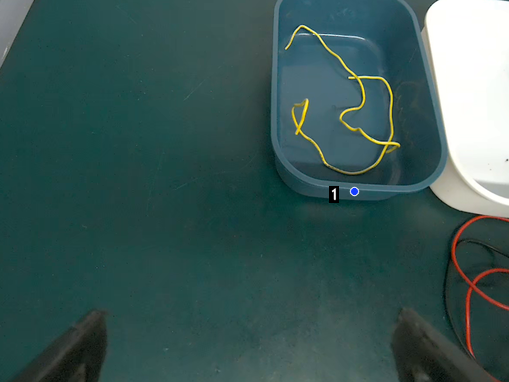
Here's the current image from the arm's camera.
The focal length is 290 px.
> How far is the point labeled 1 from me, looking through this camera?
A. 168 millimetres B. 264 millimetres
B. 264 millimetres
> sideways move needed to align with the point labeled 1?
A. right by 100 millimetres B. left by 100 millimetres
A. right by 100 millimetres
